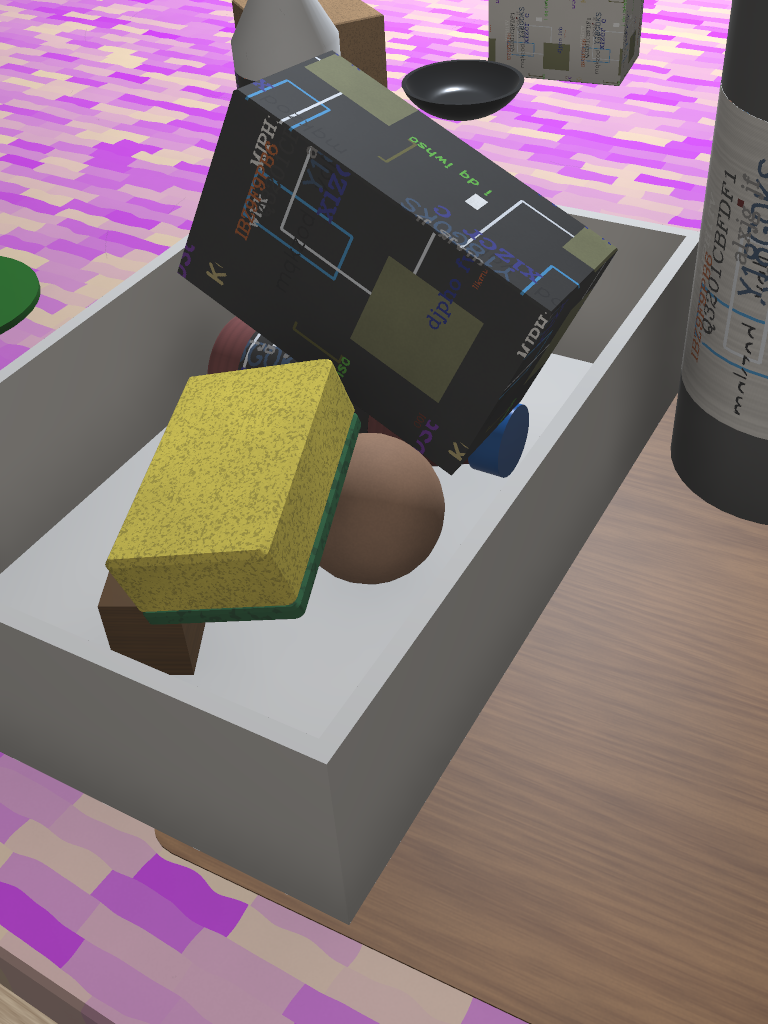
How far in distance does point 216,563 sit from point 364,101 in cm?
17.3

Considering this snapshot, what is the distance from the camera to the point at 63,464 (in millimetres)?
459

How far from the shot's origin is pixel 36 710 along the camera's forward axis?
1.138 ft

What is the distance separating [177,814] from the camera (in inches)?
13.43

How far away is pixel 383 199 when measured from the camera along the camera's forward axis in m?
0.364

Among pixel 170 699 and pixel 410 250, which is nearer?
pixel 170 699

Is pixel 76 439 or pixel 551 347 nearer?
pixel 551 347

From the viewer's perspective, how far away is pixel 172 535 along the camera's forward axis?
0.351m

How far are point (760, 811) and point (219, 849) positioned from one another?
0.164 meters

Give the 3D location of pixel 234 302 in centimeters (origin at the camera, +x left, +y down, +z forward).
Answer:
(5.4, -7.6, 41.7)

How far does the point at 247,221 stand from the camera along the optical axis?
0.396 metres

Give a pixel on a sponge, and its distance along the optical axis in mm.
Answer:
[239,497], 353 mm

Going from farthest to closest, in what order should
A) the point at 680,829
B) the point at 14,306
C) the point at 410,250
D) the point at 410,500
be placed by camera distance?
1. the point at 14,306
2. the point at 410,500
3. the point at 410,250
4. the point at 680,829

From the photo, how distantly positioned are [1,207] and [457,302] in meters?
0.437

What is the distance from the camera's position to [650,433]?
491 millimetres

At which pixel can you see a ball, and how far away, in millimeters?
[384, 513], 392 millimeters

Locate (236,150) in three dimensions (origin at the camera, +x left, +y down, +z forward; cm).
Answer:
(4.9, -12.1, 38.3)

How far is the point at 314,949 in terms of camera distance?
32.4 centimetres

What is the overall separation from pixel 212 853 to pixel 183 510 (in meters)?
0.105
